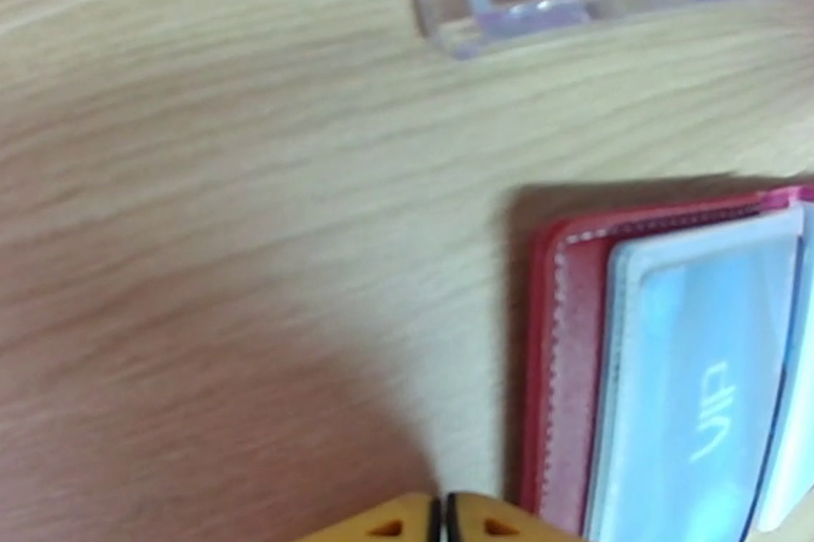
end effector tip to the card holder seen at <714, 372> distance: 2.2 inches
